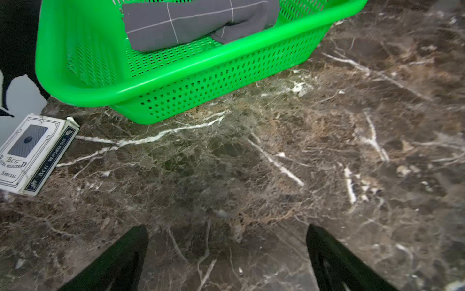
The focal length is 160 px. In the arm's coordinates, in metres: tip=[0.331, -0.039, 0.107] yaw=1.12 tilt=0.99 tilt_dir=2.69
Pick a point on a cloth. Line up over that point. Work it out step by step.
Cloth: pixel (162, 24)
Going straight down, the gripper lands at: (229, 237)
Error right in the picture ≈ -0.102 m
Error up in the picture ≈ 0.270 m
Picture right, in the arm's axes = (cos(yaw), sin(yaw)) = (cos(1.12), sin(1.12)) = (0.436, 0.900)
Picture up, in the arm's axes = (-sin(yaw), cos(yaw)) = (-0.900, 0.436)
Move = error right * picture right + error up * picture up = -0.102 * (0.436, 0.900) + 0.270 * (-0.900, 0.436) = (-0.287, 0.026) m
New position = tip + move = (0.331, -0.039) + (-0.287, 0.026) = (0.044, -0.013) m
Distance to move = sqrt((-0.287)^2 + 0.026^2) = 0.288 m
Lined up to begin with (within 0.02 m)? 0.288 >= 0.02, so no
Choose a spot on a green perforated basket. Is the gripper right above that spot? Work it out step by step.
Green perforated basket: pixel (91, 71)
Going straight down, the gripper lands at: (229, 237)
Error right in the picture ≈ -0.168 m
Error up in the picture ≈ 0.168 m
Picture right, in the arm's axes = (cos(yaw), sin(yaw)) = (cos(1.12), sin(1.12)) = (0.436, 0.900)
Picture up, in the arm's axes = (-sin(yaw), cos(yaw)) = (-0.900, 0.436)
Move = error right * picture right + error up * picture up = -0.168 * (0.436, 0.900) + 0.168 * (-0.900, 0.436) = (-0.224, -0.078) m
New position = tip + move = (0.331, -0.039) + (-0.224, -0.078) = (0.107, -0.117) m
Distance to move = sqrt((-0.224)^2 + (-0.078)^2) = 0.237 m
Lined up (within 0.02 m)? 0.237 >= 0.02, so no
